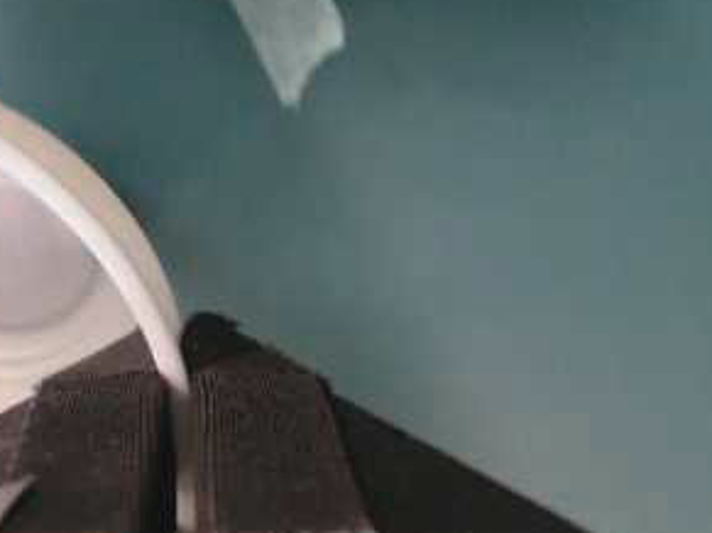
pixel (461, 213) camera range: 217 mm
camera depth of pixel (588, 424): 225 mm
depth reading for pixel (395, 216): 218 mm
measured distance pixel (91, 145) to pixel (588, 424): 79 mm
